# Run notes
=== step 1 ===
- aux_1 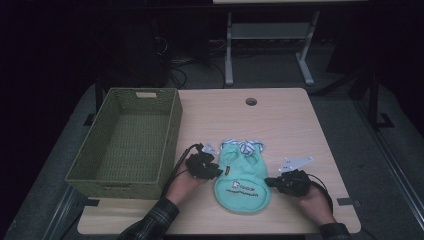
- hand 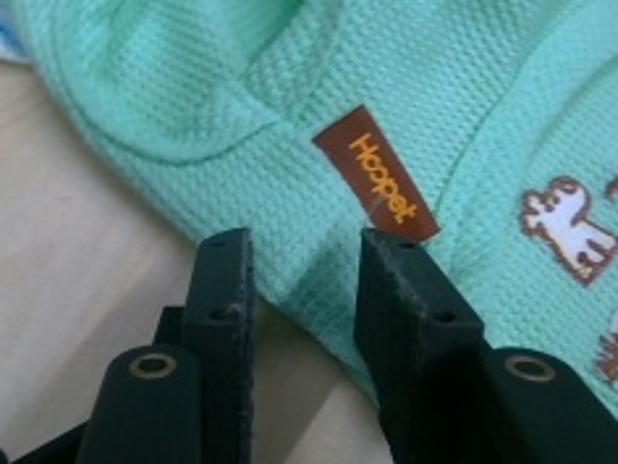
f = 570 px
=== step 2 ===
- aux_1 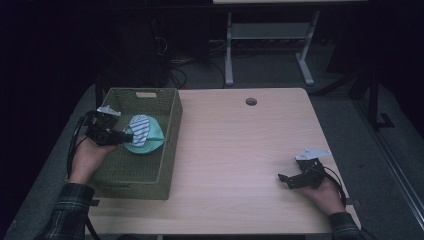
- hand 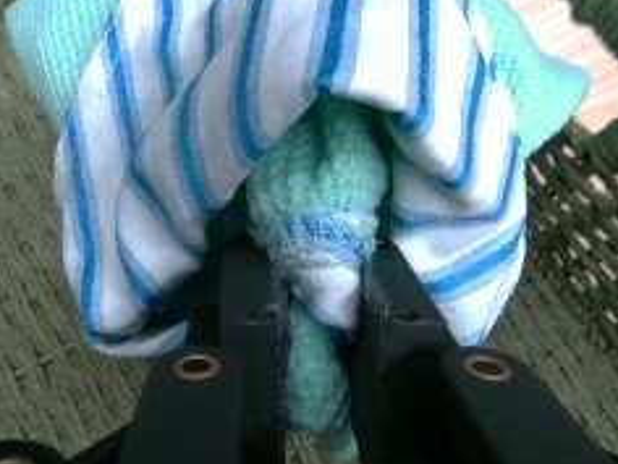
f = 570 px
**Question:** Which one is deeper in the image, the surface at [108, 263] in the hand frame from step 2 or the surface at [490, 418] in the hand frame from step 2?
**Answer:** the surface at [108, 263] in the hand frame from step 2

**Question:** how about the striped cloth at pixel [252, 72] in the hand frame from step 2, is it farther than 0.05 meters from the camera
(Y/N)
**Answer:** Y

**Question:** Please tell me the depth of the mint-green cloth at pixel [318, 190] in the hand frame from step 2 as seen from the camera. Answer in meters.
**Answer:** The depth is 0.089 meters.

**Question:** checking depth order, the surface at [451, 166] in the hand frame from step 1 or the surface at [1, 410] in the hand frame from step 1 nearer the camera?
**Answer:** The surface at [1, 410] in the hand frame from step 1, I think.

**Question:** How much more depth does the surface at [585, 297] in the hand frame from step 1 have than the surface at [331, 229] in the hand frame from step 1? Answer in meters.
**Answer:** Approximately 0.025 meters.

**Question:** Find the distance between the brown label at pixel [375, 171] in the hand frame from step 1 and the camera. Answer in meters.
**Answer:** Approximately 0.114 meters.

